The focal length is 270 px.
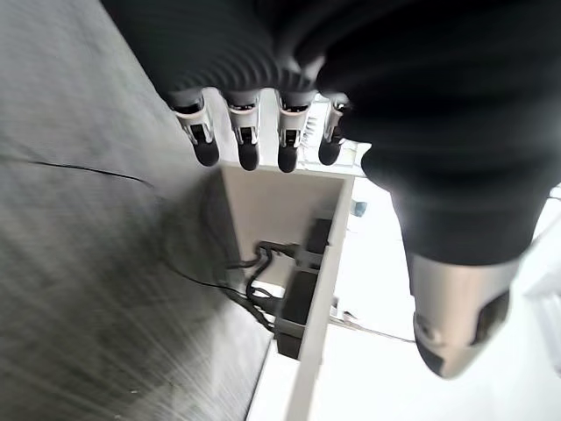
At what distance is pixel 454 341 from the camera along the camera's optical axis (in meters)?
0.069

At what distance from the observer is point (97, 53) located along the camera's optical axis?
735mm

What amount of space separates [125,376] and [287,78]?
132.4cm

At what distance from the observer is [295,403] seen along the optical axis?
2.184 feet

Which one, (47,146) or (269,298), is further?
(269,298)

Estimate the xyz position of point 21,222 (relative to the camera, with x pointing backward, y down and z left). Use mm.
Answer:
(-633, -6, 617)

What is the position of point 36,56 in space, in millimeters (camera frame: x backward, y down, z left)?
(-599, -377, 556)

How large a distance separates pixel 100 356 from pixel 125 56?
38.19 inches

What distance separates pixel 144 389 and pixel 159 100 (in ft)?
3.915

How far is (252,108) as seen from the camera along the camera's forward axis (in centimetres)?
12.0

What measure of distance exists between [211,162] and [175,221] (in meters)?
1.098

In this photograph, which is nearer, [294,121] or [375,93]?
[375,93]

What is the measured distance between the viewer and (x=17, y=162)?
0.606 metres

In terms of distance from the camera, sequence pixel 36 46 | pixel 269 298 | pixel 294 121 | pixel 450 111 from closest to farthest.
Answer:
pixel 450 111 < pixel 294 121 < pixel 36 46 < pixel 269 298

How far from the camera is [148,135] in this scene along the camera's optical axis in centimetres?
95.3

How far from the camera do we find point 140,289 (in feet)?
3.449

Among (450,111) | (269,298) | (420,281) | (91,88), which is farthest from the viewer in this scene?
(269,298)

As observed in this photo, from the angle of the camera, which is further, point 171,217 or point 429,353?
point 171,217

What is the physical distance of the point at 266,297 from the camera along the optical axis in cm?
111.9

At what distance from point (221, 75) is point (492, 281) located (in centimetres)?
8.2

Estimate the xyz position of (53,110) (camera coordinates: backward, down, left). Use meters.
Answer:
(-0.657, -0.278, 0.560)

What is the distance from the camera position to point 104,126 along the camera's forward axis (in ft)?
2.597

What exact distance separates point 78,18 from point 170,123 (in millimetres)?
402
